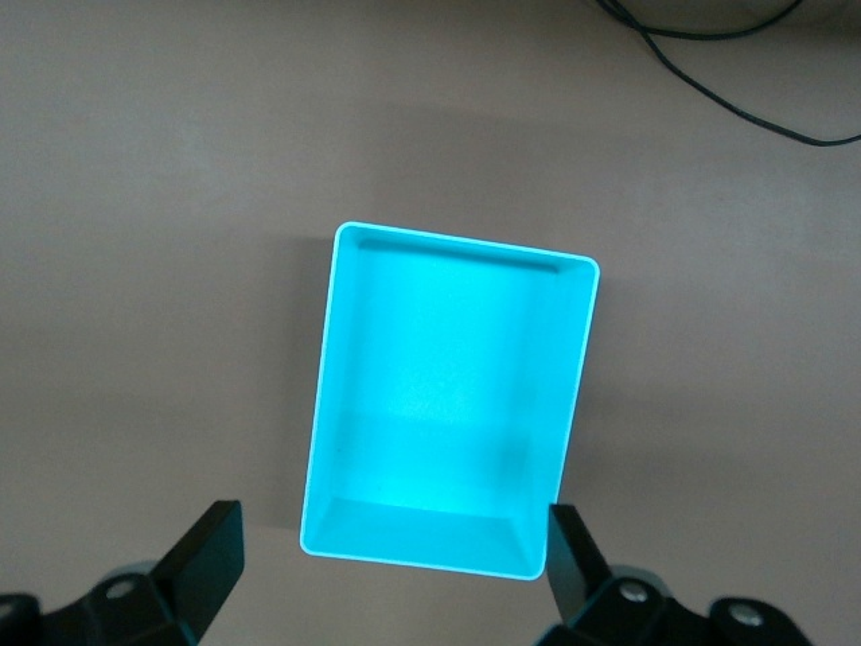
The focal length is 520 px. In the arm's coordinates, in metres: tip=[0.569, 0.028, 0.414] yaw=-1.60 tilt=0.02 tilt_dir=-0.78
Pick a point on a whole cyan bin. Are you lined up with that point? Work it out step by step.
Whole cyan bin: at (455, 337)
Going straight down, the gripper lands at: (416, 340)
Gap right in the picture ≈ 0.043 m
Gap up in the picture ≈ 0.004 m
Picture right, in the arm's axes = (cos(yaw), sin(yaw)) = (cos(-1.60), sin(-1.60)) = (-0.029, -1.000)
Picture up, in the arm's axes = (-sin(yaw), cos(yaw)) = (1.000, -0.029)
Move = gap right × picture right + gap up × picture up = 0.043 × (-0.029, -1.000) + 0.004 × (1.000, -0.029) = (0.003, -0.043) m
Target = tip + move = (0.569, 0.028) + (0.003, -0.043) = (0.572, -0.015) m
Length of the move = √(0.003² + (-0.043)²) = 0.043 m
Lined up (within 0.02 m)? 0.043 ≥ 0.02, so no
